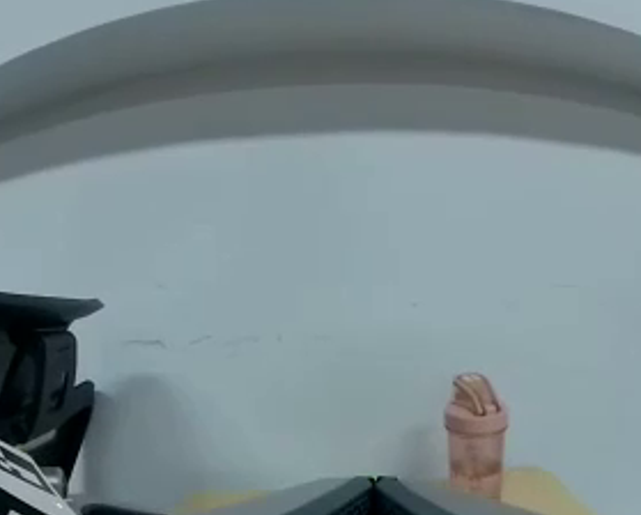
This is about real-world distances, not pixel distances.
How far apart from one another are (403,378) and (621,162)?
614 mm

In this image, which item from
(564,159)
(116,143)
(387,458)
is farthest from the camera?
(116,143)

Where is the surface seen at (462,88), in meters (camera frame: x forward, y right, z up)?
(0.584, 0.249, 0.318)

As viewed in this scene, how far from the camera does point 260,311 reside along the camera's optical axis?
55.4cm

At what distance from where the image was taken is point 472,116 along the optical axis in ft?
1.885

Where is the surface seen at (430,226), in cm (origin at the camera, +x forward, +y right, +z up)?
(55.1, 17.8, 5.4)

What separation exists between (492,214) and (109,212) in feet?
2.213

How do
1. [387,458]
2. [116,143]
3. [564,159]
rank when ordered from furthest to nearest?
[116,143], [564,159], [387,458]

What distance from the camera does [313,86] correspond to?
60.4 centimetres

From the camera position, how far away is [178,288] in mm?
572

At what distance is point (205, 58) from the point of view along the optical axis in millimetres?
601

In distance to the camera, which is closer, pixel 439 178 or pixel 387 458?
pixel 387 458

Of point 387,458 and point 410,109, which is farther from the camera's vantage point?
point 410,109

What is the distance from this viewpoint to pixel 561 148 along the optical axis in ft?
1.815

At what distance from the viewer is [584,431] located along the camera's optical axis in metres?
0.468

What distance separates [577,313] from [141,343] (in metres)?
0.768

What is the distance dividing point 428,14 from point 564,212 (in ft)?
1.332

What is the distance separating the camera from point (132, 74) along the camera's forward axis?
61.8 centimetres

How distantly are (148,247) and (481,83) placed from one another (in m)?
0.661

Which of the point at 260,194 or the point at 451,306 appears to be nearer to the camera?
the point at 451,306

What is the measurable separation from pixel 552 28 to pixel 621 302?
0.506m

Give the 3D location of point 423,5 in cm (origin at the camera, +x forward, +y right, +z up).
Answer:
(46.7, 14.1, 38.9)

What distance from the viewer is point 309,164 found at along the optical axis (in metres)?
0.584
